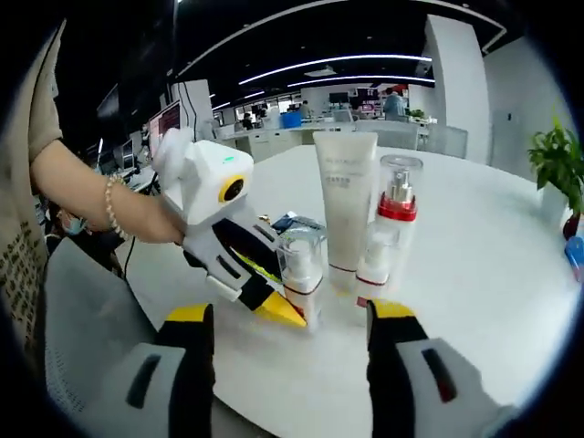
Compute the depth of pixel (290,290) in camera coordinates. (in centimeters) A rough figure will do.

15 cm

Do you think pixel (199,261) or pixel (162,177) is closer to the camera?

pixel (162,177)

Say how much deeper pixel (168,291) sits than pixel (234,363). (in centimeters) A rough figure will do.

10 cm

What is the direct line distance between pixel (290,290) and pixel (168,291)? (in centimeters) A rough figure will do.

24 cm

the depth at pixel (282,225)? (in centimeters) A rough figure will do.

38 cm

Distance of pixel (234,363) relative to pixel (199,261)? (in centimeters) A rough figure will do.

12 cm

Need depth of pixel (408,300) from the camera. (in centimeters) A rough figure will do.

19 cm

